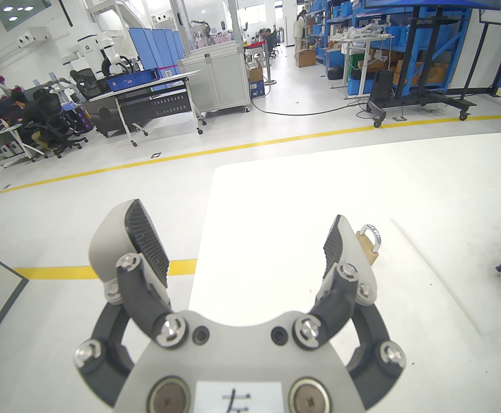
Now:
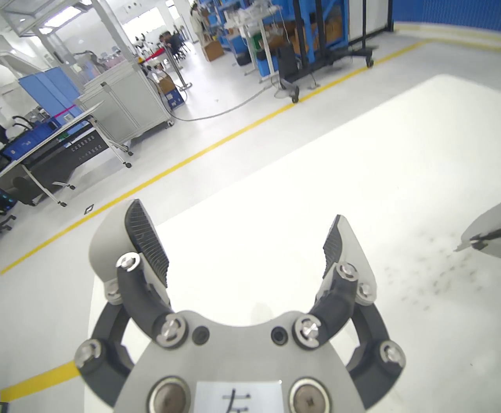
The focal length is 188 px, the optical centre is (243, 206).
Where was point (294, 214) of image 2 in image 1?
[400, 180]
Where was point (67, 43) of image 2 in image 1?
[189, 9]
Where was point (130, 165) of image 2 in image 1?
[201, 132]
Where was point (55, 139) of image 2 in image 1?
[150, 87]
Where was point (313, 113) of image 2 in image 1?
[392, 142]
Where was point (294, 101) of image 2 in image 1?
[376, 125]
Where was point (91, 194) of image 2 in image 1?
[159, 145]
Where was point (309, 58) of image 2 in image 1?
[403, 91]
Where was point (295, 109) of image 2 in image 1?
[374, 132]
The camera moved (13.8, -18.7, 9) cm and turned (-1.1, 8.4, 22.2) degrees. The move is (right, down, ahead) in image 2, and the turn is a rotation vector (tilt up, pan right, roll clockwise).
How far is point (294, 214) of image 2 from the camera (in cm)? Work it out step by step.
Same point in image 1: (400, 180)
Lens distortion: too large to triangulate
Estimated depth ~ 33.3 cm
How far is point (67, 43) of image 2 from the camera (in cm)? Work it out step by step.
Same point in image 1: (189, 9)
Lens distortion: too large to triangulate
Estimated depth ~ 199.1 cm
